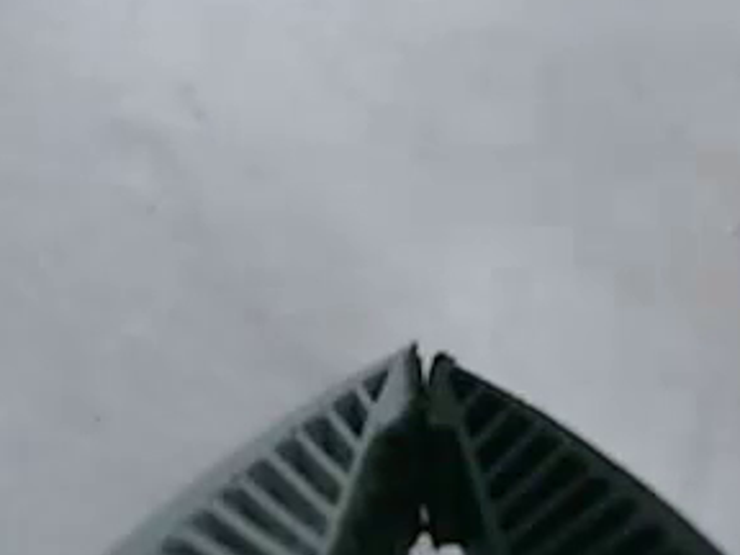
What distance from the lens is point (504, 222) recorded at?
0.413 ft

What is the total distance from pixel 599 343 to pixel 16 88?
0.07 m

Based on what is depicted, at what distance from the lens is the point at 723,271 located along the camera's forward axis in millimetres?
123

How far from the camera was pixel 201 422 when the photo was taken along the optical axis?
0.448 feet

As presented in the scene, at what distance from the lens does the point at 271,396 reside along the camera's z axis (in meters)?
0.13

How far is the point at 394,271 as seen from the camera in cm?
12.9

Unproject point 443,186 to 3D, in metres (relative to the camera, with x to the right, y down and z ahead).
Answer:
(0.008, -0.010, 0.126)

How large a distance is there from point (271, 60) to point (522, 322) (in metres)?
0.04

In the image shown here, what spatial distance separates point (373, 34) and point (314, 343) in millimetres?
35

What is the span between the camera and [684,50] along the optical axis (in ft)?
0.39

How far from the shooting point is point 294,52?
0.12 meters

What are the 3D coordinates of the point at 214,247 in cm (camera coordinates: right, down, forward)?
(-1.7, -0.3, 13.2)

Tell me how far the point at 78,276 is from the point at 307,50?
0.04m

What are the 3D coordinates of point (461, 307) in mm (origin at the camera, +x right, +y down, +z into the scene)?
(10, 3, 129)

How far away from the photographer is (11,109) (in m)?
0.13

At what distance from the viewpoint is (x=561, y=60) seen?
121 millimetres
